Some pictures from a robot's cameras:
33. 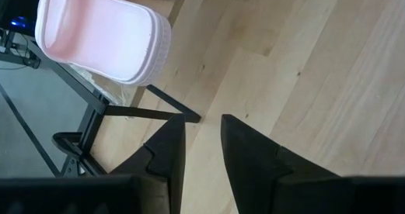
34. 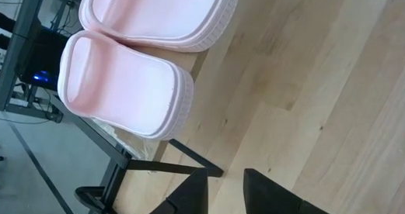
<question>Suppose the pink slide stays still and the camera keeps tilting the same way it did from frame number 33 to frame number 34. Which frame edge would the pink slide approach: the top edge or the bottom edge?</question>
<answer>The bottom edge</answer>
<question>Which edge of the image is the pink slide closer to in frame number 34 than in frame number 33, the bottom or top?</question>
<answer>Bottom</answer>
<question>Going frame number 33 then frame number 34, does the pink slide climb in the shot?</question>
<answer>No</answer>
